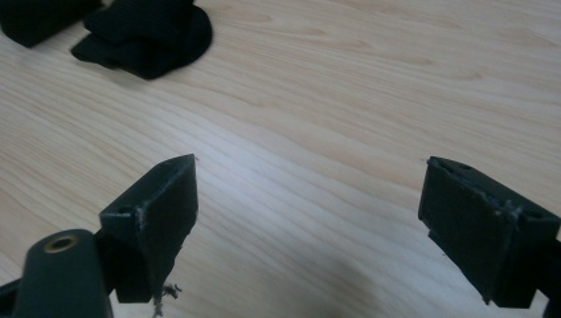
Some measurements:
> Could you estimate how far pixel column 525, row 217 is from the camera?
About 6.0 centimetres
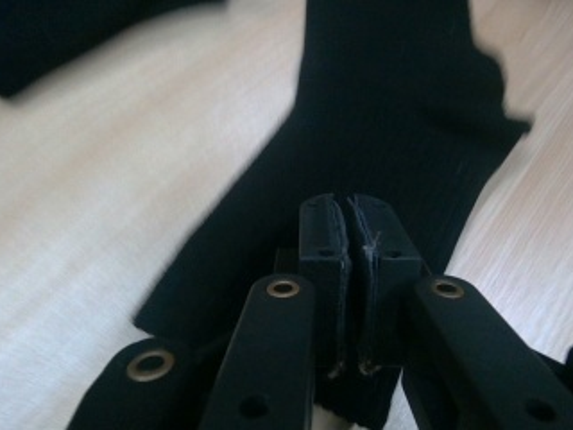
> Could you estimate how far pixel column 430, row 76 is from the camera?
About 15.9 centimetres
